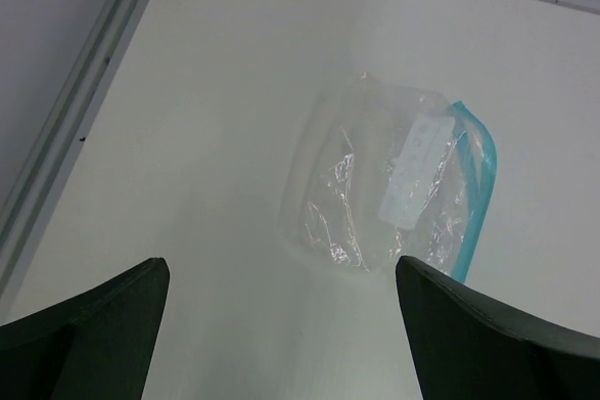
How far is it, along the gripper's heading, from the fingertips to the light blue zip strip located at (467,251) (m)? Just the number.
0.16
gripper to the light blue zip strip located at (467,251): go left or go right?
right
